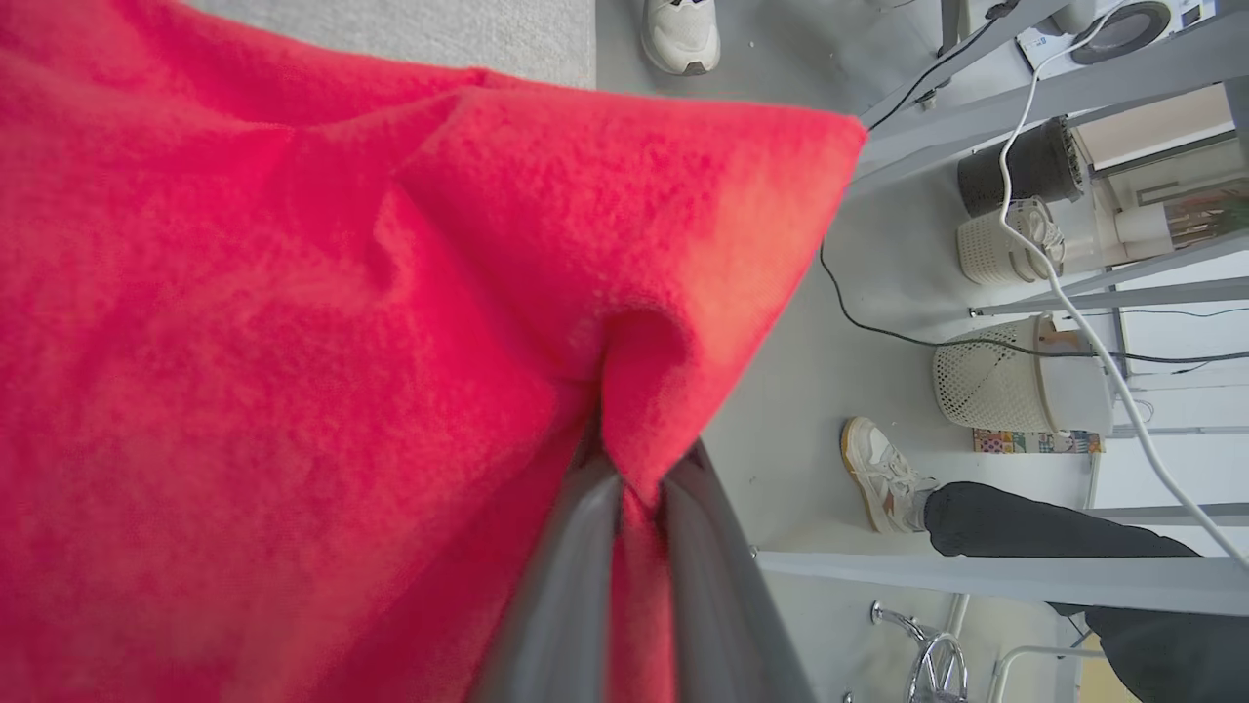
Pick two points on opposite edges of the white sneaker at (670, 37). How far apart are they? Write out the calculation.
Real span ≈ 10.7 cm
Endpoints: (642, 37), (719, 37)
Apparent span = 719 - 642 = 77 px
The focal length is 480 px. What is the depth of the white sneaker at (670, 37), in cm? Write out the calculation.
Depth = focal length * real span / apparent span = 480 * 10.7 / 77 = 66.7 cm
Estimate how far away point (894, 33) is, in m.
1.27
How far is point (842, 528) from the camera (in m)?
0.96
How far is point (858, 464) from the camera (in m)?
1.00
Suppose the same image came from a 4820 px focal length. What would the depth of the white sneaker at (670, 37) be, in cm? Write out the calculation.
Depth = focal length * real span / apparent span = 4820 * 10.7 / 77 = 669.8 cm
